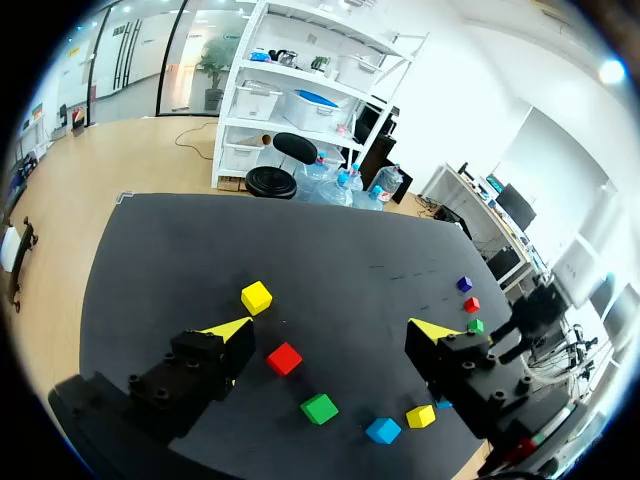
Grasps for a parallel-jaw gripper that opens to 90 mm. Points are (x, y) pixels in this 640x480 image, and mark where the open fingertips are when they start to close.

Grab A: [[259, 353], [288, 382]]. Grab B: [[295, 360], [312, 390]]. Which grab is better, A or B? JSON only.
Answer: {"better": "A", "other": "finger_hits_object"}

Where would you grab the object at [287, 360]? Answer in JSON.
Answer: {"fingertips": [[268, 345], [295, 375]]}

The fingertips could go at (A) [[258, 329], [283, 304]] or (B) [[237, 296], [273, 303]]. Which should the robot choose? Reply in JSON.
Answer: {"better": "B", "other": "slips"}

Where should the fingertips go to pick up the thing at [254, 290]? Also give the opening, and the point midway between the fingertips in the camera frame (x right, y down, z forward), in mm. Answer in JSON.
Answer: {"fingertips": [[237, 294], [274, 308]], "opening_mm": 55, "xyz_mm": [-102, 79, 270]}

